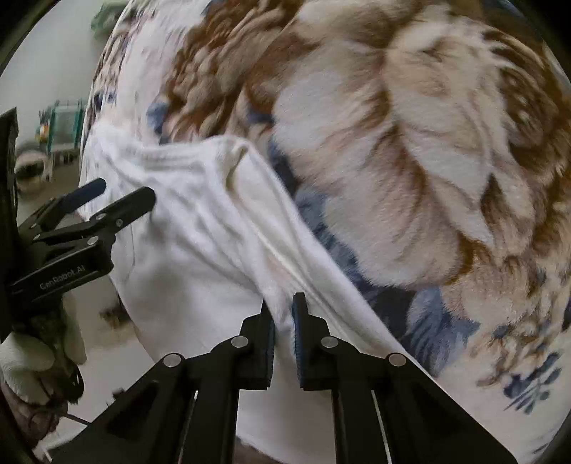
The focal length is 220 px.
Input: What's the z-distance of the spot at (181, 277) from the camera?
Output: About 16.4 centimeters
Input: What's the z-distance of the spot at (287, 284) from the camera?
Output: About 12.5 centimeters
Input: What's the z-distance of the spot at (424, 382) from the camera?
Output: About 4.8 centimeters
